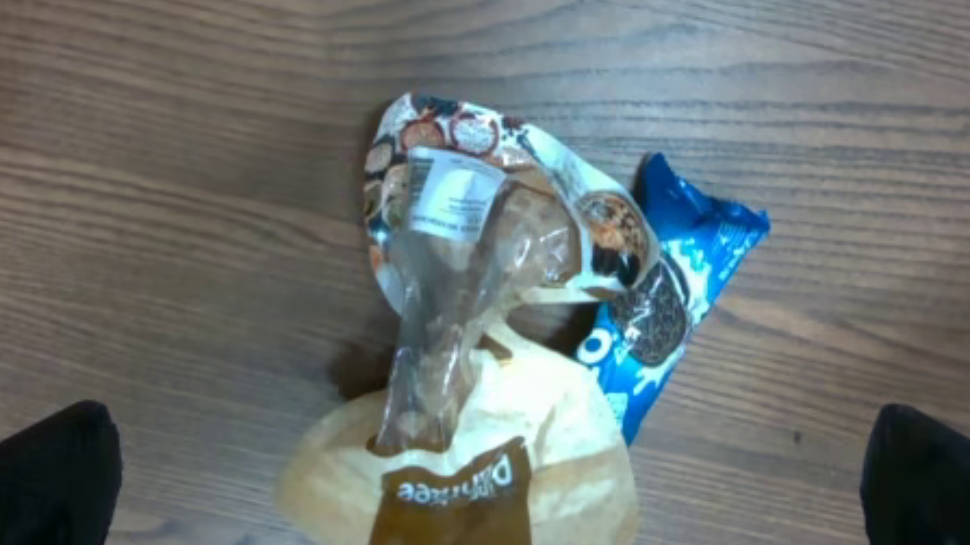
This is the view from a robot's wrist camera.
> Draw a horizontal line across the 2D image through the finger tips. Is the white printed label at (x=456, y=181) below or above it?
above
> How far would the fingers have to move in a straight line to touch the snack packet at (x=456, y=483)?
approximately 21.0 centimetres
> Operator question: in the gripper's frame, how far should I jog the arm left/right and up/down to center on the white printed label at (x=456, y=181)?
left: 1.0 centimetres, then down: 5.0 centimetres
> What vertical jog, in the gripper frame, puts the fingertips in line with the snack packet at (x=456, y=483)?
down: 16.0 centimetres
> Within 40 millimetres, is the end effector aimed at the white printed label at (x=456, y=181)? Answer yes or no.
no
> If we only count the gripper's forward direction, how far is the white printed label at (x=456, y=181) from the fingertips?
approximately 19.2 centimetres
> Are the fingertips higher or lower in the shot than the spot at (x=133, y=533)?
higher
